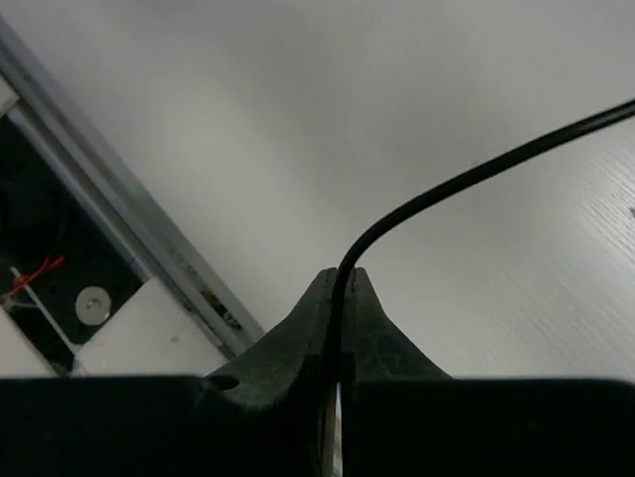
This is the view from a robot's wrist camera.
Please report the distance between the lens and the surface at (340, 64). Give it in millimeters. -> 392 mm
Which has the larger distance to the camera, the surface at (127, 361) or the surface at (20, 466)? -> the surface at (127, 361)
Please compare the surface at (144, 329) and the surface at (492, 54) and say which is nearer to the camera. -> the surface at (492, 54)
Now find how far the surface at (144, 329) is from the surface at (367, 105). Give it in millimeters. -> 236 mm
